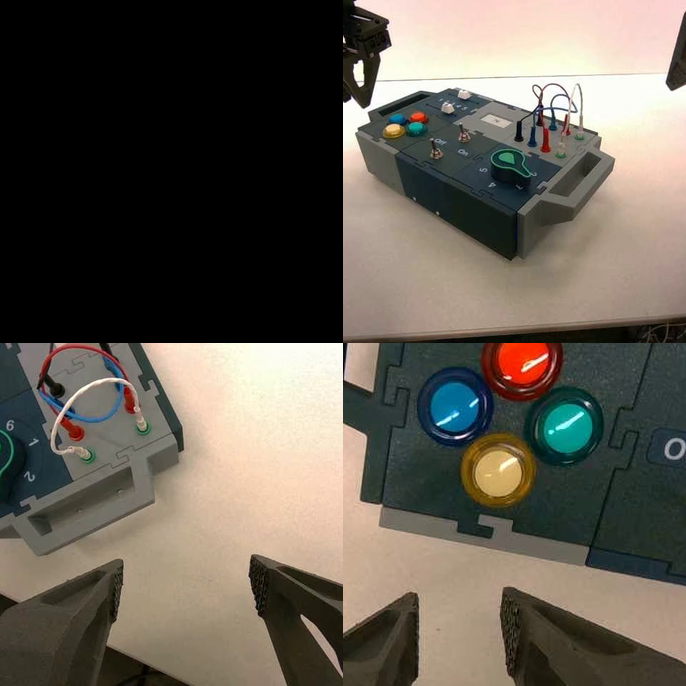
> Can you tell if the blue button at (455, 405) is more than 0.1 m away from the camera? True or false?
True
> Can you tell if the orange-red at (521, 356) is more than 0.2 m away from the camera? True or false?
False
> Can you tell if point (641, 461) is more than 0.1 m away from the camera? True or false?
True
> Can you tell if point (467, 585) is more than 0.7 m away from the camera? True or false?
False
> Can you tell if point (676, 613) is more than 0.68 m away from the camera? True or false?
False
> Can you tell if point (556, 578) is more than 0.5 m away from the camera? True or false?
False
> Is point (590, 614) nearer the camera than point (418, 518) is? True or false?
False
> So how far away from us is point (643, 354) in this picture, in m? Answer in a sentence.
The camera is 0.185 m from point (643, 354).
